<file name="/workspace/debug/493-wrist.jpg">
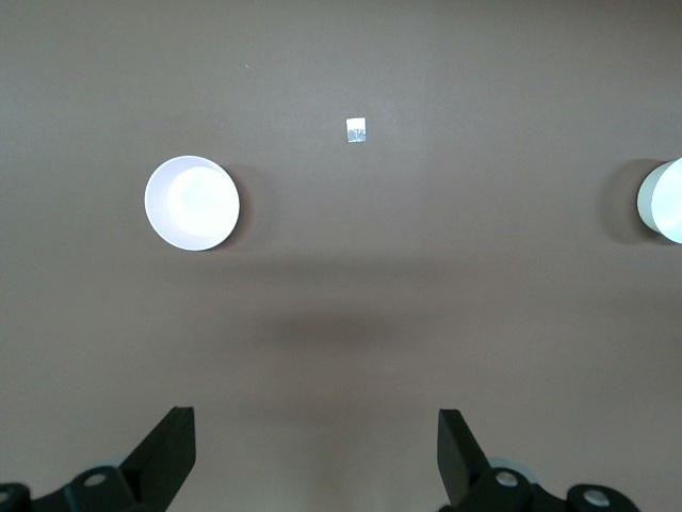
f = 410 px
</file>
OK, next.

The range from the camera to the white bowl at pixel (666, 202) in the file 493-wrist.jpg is 543 millimetres.
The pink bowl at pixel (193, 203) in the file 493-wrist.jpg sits 562 millimetres from the camera.
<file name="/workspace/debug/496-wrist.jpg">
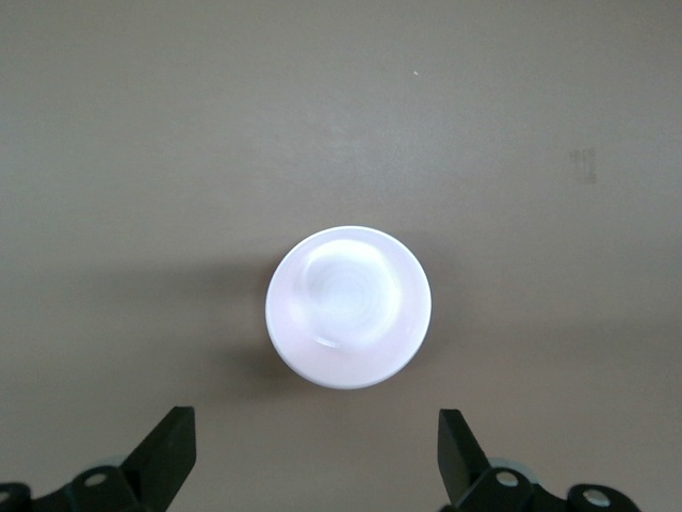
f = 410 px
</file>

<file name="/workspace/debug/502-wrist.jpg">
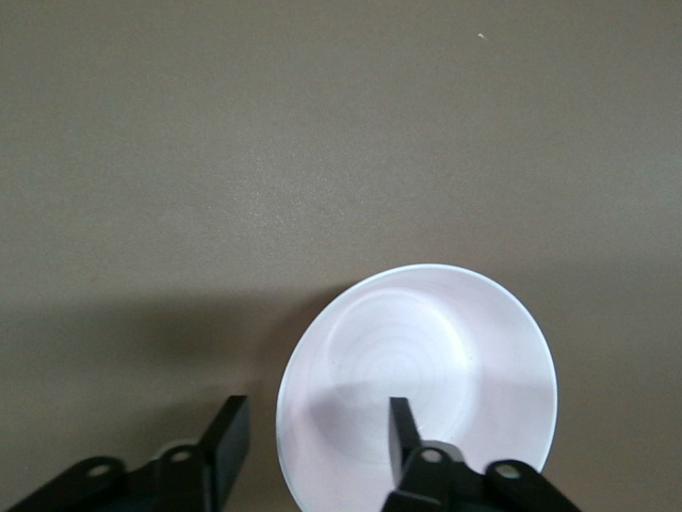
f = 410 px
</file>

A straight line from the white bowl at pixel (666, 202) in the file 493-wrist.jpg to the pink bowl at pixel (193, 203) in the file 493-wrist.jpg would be 633 millimetres long.
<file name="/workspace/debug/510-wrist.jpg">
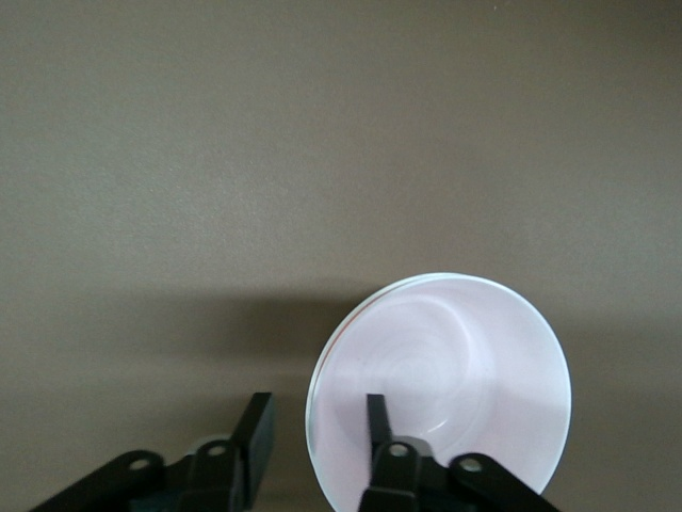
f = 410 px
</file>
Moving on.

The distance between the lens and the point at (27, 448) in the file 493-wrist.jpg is 641 millimetres.
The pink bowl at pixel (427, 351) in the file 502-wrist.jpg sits 202 millimetres from the camera.
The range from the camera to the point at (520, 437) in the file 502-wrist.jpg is 183 millimetres.
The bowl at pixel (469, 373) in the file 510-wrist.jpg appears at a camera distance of 206 millimetres.
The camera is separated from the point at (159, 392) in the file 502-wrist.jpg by 180 millimetres.
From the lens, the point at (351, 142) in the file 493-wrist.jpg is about 550 millimetres away.
